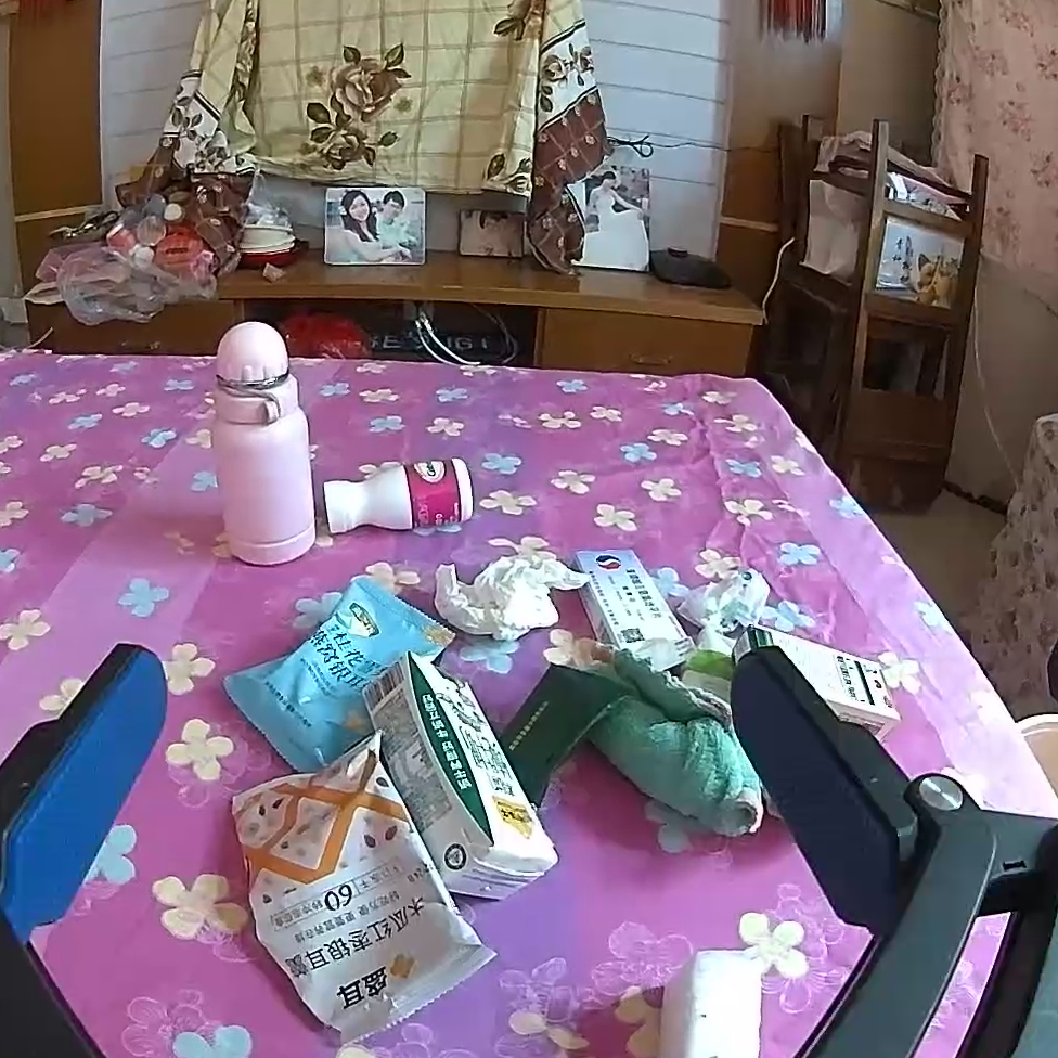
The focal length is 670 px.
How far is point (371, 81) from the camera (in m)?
1.419
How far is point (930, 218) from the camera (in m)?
1.167
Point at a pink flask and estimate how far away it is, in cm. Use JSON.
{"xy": [261, 452], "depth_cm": 42.4}
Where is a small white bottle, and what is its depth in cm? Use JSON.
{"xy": [405, 495], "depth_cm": 48.8}
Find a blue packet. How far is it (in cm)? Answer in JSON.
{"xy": [304, 701], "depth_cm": 32.0}
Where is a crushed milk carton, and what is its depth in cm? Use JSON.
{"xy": [448, 765], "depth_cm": 25.8}
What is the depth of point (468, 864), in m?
0.221
